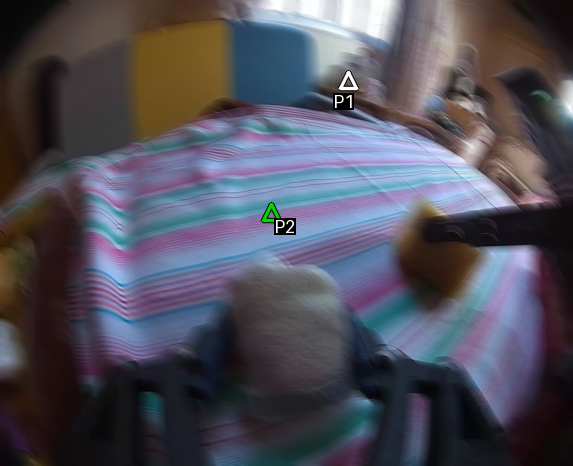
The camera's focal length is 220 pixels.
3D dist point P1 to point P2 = 1.159 m
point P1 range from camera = 0.873 m
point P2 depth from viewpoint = 0.192 m
